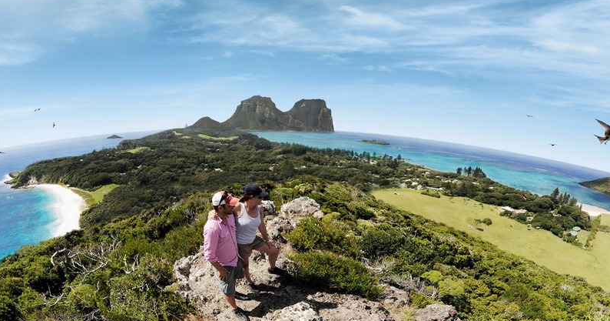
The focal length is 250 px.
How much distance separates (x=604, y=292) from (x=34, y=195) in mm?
131814

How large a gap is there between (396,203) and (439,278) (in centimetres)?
4410

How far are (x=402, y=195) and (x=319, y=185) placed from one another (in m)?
36.0

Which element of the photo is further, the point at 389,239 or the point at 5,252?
the point at 5,252

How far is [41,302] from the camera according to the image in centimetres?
728

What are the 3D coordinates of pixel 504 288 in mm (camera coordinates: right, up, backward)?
(8982, -5780, -11196)

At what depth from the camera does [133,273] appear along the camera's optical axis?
20.4 ft

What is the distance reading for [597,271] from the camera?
121 feet

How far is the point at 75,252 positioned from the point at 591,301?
2775cm

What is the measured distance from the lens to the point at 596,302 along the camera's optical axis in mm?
15246

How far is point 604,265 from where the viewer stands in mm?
39039

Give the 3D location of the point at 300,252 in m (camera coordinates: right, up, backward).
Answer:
(-0.15, -3.02, -8.07)

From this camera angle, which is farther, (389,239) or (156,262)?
(389,239)

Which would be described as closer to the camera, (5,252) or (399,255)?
(399,255)

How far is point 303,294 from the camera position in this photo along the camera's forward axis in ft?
19.4

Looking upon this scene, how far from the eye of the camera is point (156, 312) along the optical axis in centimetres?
514

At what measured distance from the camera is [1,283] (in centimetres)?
1020

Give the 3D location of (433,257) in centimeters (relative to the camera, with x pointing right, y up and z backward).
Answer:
(653, -495, -1258)

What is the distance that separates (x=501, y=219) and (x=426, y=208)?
16.4 m

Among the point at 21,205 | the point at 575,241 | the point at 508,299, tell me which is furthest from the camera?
the point at 21,205

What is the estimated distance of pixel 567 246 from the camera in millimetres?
41978

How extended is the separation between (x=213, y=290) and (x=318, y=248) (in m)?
3.88

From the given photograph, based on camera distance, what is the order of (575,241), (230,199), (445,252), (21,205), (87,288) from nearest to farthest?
(230,199) < (87,288) < (445,252) < (575,241) < (21,205)
